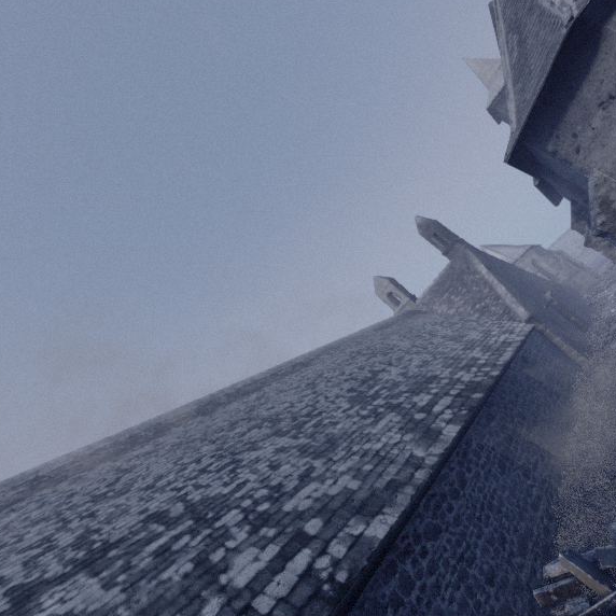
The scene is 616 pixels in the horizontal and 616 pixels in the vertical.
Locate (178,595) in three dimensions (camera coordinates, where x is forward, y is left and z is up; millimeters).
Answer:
(4501, 1759, -3882)

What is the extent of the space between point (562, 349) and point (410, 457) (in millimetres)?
13618

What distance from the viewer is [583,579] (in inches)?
210

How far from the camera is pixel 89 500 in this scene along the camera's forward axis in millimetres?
7318

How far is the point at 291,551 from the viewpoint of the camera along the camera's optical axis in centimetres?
501

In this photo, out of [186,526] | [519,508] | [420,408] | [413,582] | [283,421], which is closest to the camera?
[413,582]

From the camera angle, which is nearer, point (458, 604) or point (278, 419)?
point (458, 604)

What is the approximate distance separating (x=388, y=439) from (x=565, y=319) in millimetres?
19928

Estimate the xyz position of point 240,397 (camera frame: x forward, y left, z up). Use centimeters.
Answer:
(1317, 263, -351)

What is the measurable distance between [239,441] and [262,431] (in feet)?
2.34

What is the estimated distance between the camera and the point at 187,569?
4.92 m

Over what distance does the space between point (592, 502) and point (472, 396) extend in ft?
10.4

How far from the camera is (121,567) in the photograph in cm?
515

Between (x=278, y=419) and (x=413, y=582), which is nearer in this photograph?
(x=413, y=582)

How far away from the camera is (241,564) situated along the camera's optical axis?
16.0ft

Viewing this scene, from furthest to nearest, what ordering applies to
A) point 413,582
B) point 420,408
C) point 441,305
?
point 441,305
point 420,408
point 413,582

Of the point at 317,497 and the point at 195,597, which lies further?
the point at 317,497

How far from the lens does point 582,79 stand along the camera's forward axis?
8.44 m

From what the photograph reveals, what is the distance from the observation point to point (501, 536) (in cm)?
642

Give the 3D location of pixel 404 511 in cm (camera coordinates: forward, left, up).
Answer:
(557, -154, -329)

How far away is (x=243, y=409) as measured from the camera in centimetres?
1176

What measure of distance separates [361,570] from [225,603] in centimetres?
181

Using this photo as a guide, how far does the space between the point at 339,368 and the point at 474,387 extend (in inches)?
221
